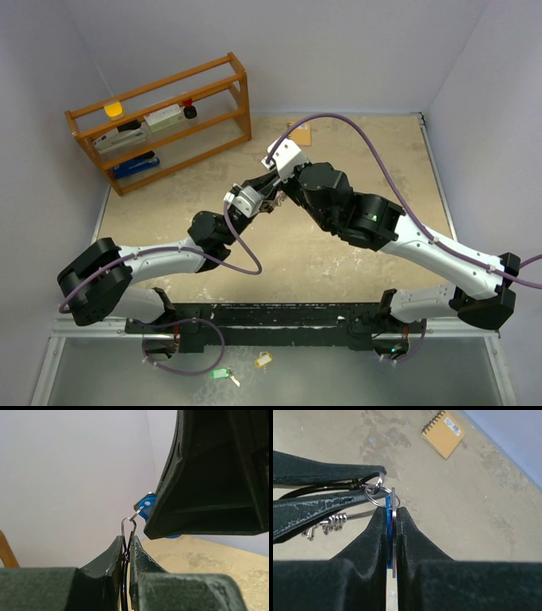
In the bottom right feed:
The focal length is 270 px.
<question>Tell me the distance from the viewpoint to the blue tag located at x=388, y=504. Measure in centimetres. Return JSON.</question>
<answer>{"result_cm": 13.2}</answer>
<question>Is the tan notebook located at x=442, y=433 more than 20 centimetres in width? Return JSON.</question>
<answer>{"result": false}</answer>
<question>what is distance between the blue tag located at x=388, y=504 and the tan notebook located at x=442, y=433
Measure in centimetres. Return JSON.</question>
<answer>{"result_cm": 52.8}</answer>
